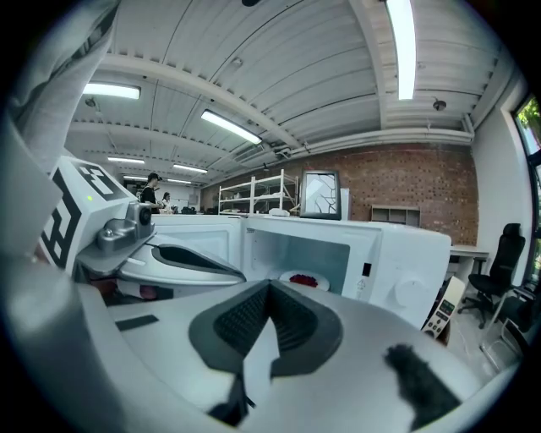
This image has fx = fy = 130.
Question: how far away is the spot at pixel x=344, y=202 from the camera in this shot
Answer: Roughly 6 ft.

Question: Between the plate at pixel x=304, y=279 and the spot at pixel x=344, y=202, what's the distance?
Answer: It comes to 6 ft.

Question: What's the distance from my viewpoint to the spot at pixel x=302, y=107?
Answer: Its depth is about 6 ft.

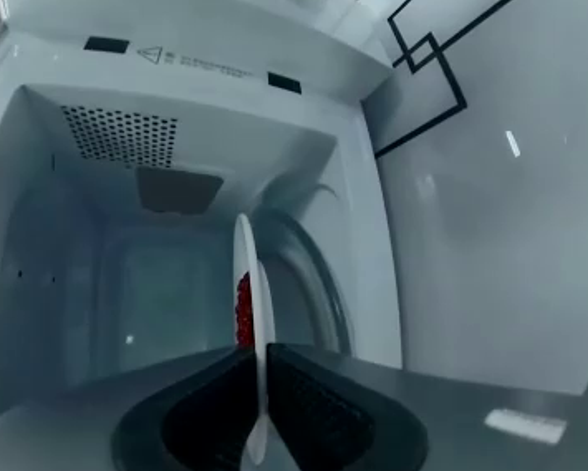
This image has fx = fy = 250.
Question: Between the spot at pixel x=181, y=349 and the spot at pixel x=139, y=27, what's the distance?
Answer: It comes to 1 ft.

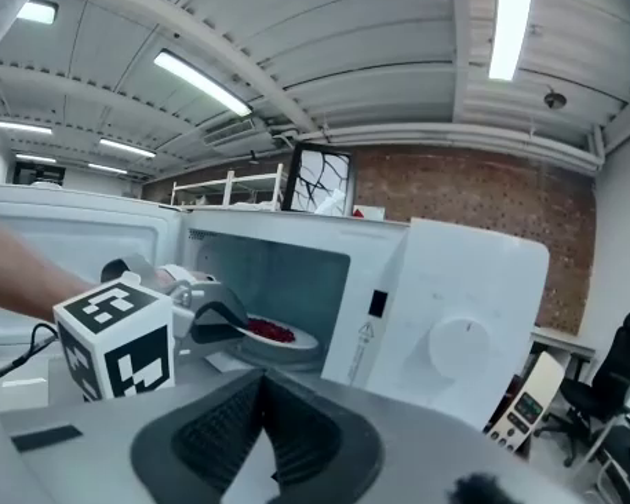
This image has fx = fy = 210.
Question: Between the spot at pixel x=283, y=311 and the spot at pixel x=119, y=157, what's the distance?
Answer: It comes to 19 ft.

